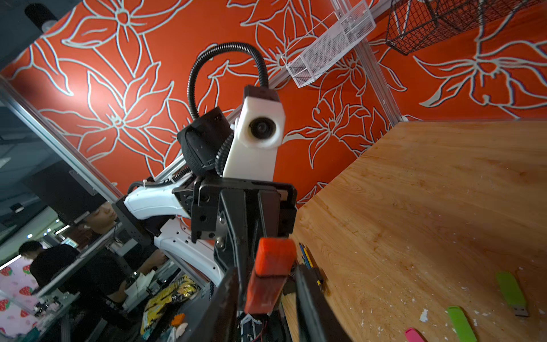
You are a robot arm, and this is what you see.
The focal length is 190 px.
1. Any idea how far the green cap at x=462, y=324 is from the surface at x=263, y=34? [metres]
Roughly 0.807 m
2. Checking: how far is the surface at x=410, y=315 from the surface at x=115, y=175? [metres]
Roughly 0.874 m
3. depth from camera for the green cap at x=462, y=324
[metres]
Roughly 0.269 m
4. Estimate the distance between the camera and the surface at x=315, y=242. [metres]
Roughly 0.572 m
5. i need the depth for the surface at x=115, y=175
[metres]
Roughly 0.672 m
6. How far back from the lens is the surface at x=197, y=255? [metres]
Roughly 0.460 m
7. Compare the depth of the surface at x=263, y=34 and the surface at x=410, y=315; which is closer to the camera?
The surface at x=410, y=315
